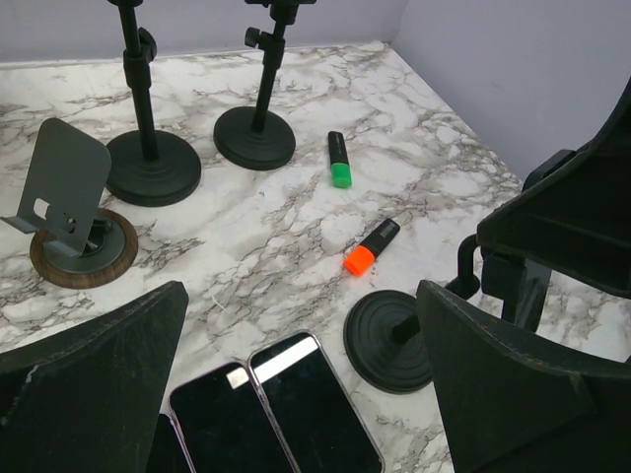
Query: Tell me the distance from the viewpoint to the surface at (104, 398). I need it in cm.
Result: Maybe 9.2 cm.
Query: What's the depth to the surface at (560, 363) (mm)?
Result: I'd estimate 71 mm.
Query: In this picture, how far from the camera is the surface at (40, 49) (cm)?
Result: Somewhere near 50.6 cm.
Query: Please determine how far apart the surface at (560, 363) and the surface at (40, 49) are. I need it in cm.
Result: 66.1 cm or so.
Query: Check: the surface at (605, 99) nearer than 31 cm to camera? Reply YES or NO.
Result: NO.
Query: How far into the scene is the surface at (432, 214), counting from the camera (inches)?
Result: The surface at (432, 214) sits about 22.2 in away.
